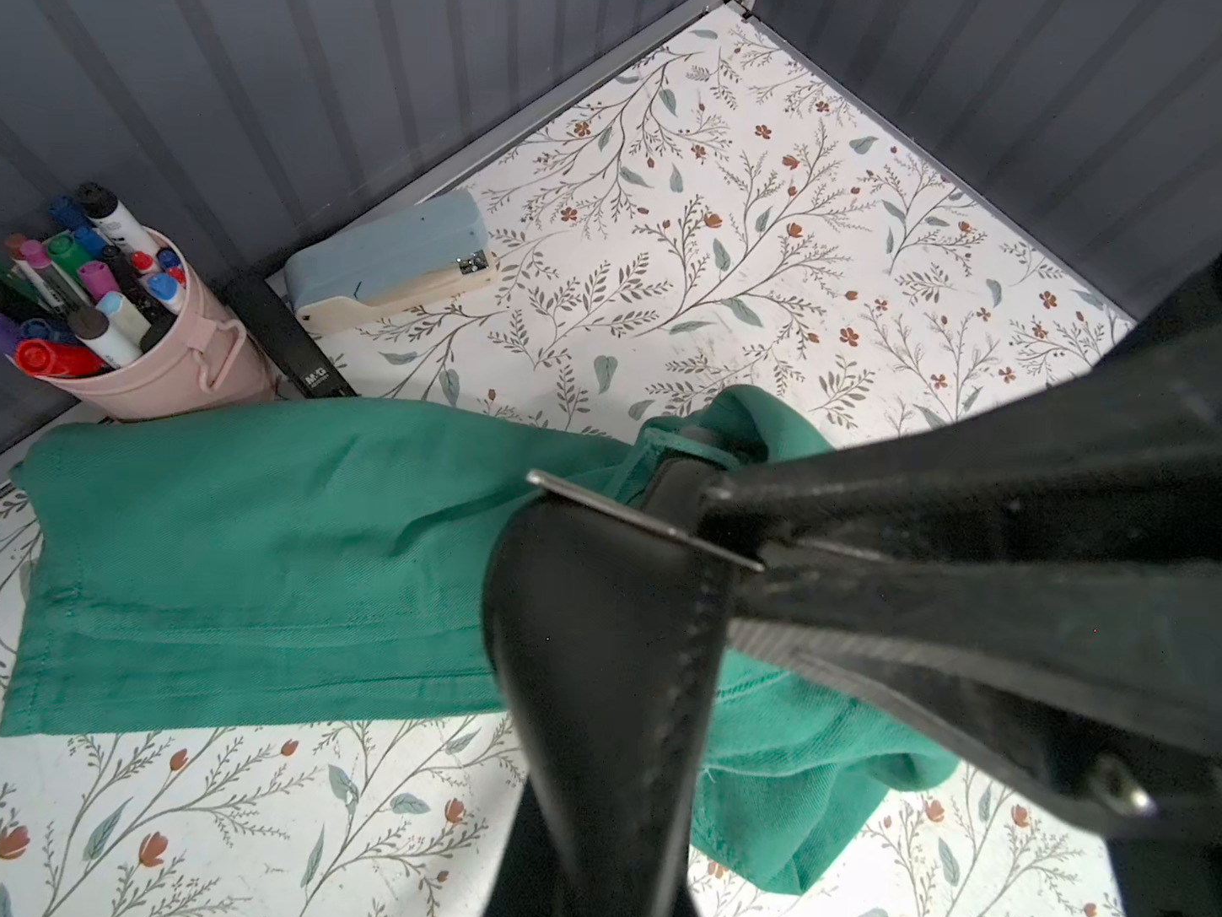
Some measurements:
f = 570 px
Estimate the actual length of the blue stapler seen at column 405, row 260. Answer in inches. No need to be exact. Looks like 6 inches.
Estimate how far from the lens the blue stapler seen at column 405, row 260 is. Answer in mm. The camera is 403 millimetres from the blue stapler seen at column 405, row 260.
